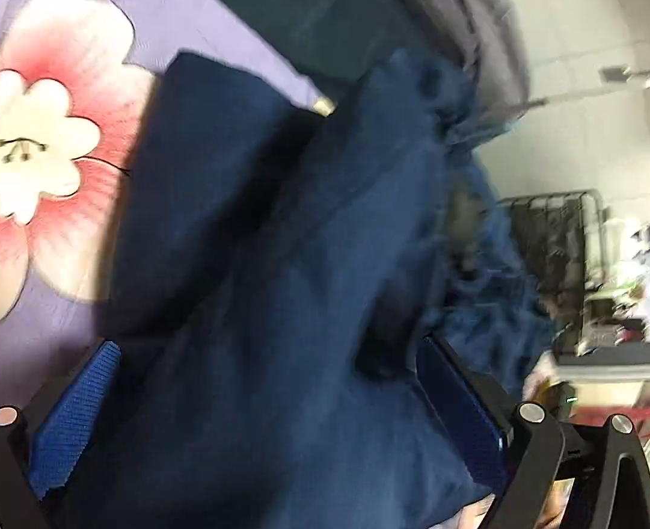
Question: How far apart are pixel [244, 146] and pixel [36, 88] in real space, point to point?
Options: 1.4cm | 9.6cm | 2.6cm | 5.0cm
Answer: 9.6cm

Question: How far back from pixel [110, 217] is pixel [537, 146] along the optical axis?
Options: 112.0cm | 51.0cm
Answer: 112.0cm

Question: What depth does the camera see pixel [244, 146] at?
Options: 8.0cm | 14.5cm
Answer: 14.5cm

Question: Report the point-to-point distance between pixel [110, 217] and pixel [537, 146].
Options: 95.7cm | 153.3cm
Answer: 153.3cm

